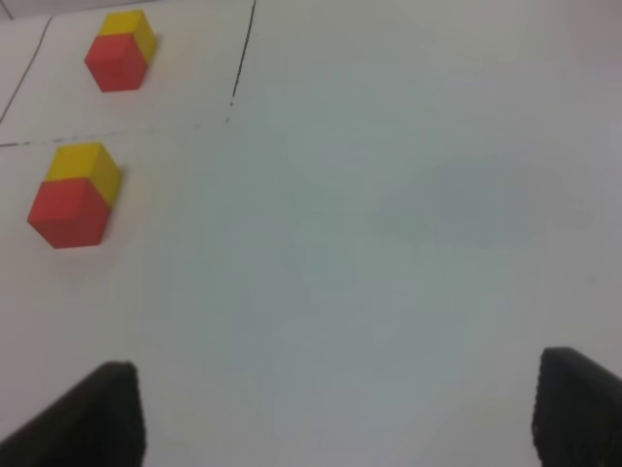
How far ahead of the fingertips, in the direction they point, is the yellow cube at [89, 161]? 370 mm
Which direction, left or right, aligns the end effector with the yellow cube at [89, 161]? left
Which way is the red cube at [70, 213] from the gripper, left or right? left
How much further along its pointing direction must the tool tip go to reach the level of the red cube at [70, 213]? 326 mm
